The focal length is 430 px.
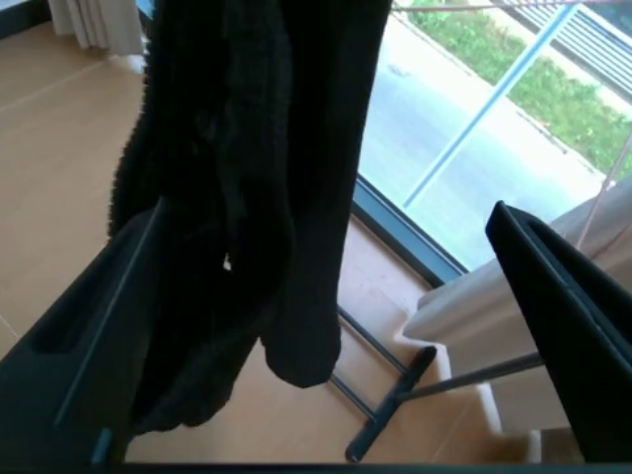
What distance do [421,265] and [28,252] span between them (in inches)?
46.59

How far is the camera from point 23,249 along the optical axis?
1140 mm

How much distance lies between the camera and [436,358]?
1330 millimetres

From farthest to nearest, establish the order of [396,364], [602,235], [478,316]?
[396,364] > [478,316] > [602,235]

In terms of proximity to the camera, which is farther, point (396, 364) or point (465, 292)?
point (396, 364)

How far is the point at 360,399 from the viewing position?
1.22 meters

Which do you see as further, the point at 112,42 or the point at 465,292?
the point at 112,42

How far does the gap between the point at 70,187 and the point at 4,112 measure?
0.35 metres

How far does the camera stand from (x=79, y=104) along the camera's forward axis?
138.4 centimetres

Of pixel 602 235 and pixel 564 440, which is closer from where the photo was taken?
pixel 602 235

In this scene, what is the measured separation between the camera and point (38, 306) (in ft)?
3.58

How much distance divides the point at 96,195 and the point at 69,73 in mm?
503

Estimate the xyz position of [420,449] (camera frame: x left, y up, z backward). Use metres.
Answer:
(-0.300, -0.609, -1.219)

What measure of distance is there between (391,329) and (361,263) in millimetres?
232

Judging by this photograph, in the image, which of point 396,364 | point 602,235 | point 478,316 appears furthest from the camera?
point 396,364

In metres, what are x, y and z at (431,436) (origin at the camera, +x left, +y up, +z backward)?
(-0.337, -0.582, -1.245)

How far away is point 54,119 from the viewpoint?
1.33 m

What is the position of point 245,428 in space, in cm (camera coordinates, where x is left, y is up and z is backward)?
(18.3, -50.1, -110.3)

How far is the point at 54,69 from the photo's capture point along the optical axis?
1.42 metres

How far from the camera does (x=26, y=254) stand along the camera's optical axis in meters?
1.14

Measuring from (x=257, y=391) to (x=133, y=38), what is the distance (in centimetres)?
127.0

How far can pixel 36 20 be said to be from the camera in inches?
58.05

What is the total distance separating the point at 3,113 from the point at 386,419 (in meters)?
1.49
